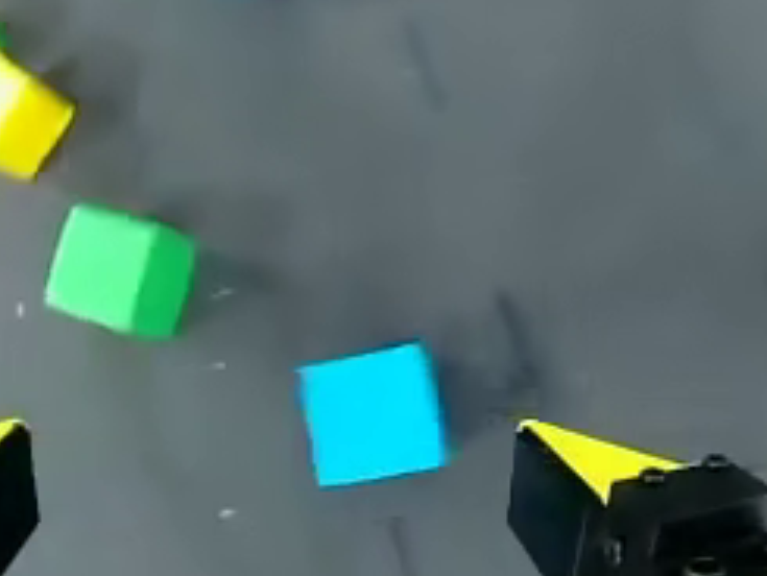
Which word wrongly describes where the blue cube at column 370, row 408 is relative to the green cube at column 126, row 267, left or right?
Left

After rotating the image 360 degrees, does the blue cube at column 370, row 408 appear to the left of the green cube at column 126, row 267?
No

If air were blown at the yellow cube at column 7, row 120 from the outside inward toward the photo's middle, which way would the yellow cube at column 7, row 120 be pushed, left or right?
Right

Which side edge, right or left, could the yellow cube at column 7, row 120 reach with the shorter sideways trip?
Left

